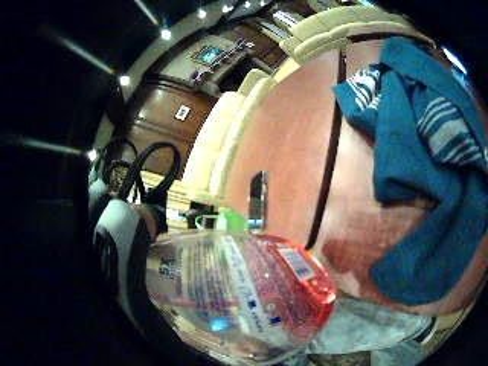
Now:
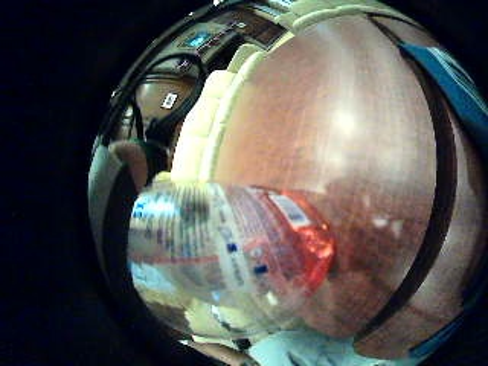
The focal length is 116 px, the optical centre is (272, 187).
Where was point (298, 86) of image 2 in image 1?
[283, 119]
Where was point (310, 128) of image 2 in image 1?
[286, 141]
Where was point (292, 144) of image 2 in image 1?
[278, 149]
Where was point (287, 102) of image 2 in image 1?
[278, 129]
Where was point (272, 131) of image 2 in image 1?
[270, 144]
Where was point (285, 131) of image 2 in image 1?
[276, 144]
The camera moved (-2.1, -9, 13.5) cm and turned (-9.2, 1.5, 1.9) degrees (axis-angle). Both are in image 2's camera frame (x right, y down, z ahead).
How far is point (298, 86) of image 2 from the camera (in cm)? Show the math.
Same point in image 1: (283, 119)
Lens distortion: too large to triangulate
Depth by eye ≈ 13.3 cm
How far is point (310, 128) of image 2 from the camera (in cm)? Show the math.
Same point in image 1: (286, 141)
Lens distortion: too large to triangulate
Depth by eye ≈ 12.2 cm
